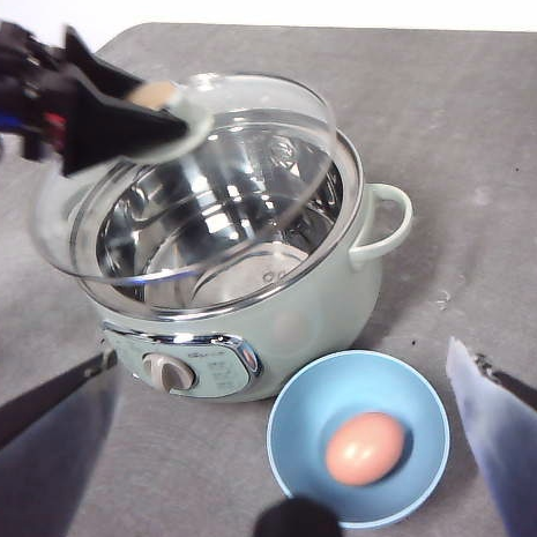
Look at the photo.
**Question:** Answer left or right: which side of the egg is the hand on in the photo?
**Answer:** left

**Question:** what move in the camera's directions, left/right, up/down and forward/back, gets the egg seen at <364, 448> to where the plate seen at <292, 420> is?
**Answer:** left: 1.9 inches, then up: 0.4 inches, then forward: 1.0 inches

